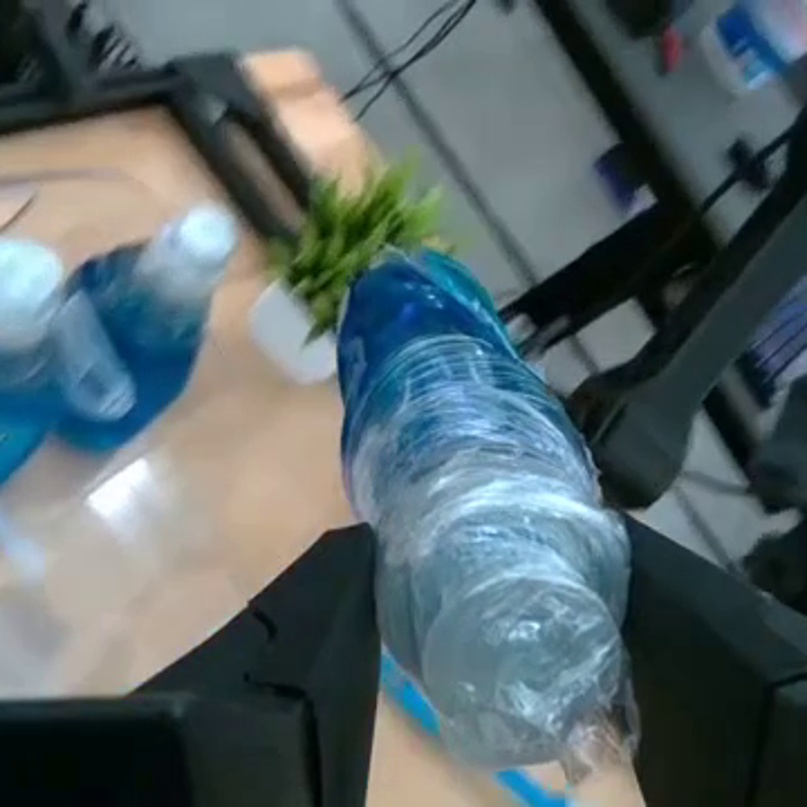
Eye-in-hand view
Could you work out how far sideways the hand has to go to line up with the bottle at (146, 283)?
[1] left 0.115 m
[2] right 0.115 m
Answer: [1]
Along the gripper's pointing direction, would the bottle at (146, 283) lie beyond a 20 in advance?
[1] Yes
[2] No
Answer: [2]
